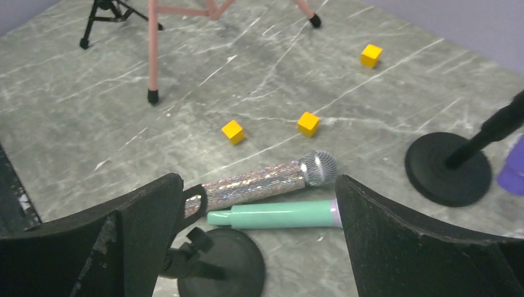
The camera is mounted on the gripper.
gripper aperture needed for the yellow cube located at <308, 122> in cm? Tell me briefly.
Somewhere near 3.0 centimetres.
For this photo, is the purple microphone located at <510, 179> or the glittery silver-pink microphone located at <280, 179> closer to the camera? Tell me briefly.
Looks like the purple microphone.
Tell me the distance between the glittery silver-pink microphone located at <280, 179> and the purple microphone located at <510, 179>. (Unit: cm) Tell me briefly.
That's roughly 23.2 centimetres.
